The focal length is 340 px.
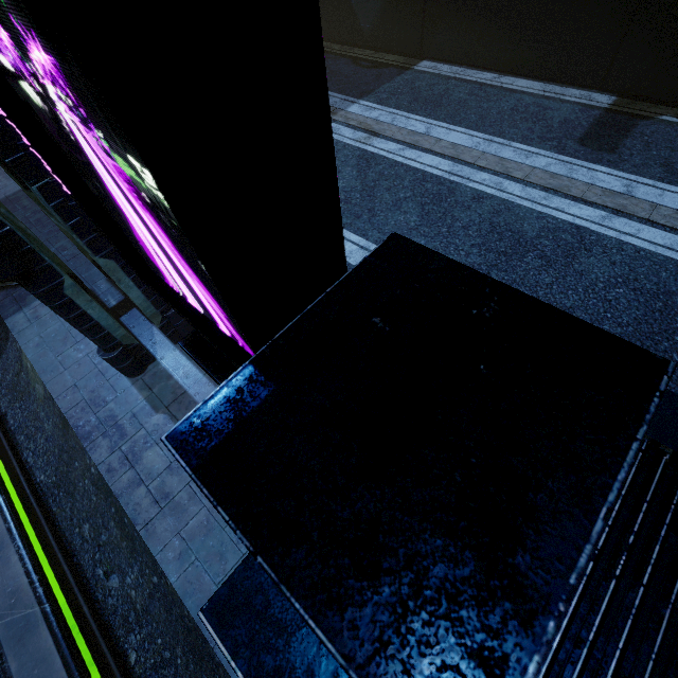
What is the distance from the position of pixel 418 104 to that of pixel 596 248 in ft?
23.3

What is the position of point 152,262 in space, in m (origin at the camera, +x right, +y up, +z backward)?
(-1.33, 0.55, -2.41)

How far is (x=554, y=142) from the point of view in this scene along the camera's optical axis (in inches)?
332

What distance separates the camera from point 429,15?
11.2 m

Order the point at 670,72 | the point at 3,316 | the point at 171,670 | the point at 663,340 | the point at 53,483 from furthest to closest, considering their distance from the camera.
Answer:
the point at 670,72, the point at 3,316, the point at 53,483, the point at 663,340, the point at 171,670

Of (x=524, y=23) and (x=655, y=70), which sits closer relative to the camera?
(x=655, y=70)

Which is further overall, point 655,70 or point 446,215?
point 655,70

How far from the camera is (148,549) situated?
4508mm

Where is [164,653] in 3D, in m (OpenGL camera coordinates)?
(-2.25, -4.06, -4.38)

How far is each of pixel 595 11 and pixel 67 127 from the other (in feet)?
42.6

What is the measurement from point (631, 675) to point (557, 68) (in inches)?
544

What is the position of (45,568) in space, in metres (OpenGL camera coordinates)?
(-4.38, -3.41, -5.05)

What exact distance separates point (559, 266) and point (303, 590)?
709cm

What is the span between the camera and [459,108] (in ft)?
32.4

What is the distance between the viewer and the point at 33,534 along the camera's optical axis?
534cm

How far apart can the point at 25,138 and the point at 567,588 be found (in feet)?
9.57

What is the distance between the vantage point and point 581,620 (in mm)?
938

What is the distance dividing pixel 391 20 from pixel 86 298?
46.6 feet

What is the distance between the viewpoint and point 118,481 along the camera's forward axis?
4.80 metres

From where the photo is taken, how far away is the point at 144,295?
16.7 ft

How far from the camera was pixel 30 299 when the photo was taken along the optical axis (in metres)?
7.11

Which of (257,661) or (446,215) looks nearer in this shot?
(257,661)

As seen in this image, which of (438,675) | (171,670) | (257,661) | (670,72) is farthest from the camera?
(670,72)
